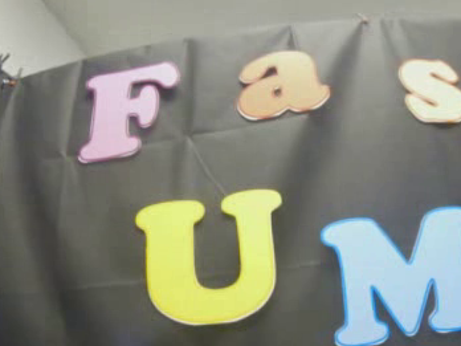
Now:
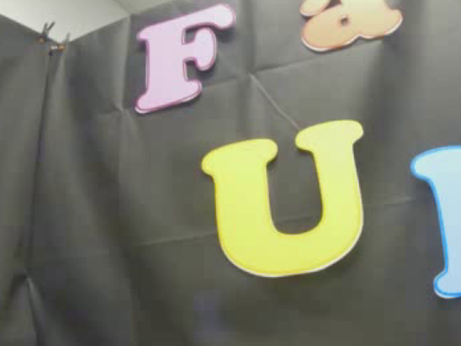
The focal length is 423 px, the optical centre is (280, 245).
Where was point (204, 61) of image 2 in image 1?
[146, 119]
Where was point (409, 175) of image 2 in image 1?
[319, 242]
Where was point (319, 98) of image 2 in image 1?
[246, 166]
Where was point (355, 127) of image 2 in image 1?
[275, 197]
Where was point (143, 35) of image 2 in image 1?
[92, 83]
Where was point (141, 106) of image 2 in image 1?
[83, 156]
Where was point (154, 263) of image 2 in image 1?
[86, 304]
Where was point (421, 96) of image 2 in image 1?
[337, 169]
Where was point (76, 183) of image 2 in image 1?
[18, 222]
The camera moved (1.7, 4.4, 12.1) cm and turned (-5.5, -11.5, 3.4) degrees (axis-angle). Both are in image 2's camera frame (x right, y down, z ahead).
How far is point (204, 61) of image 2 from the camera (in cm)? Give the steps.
In image 1: (146, 119)
Lens distortion: too large to triangulate
Depth ≈ 98.1 cm
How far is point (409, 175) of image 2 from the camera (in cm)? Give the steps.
In image 1: (319, 242)
Lens distortion: too large to triangulate
Depth ≈ 80.1 cm
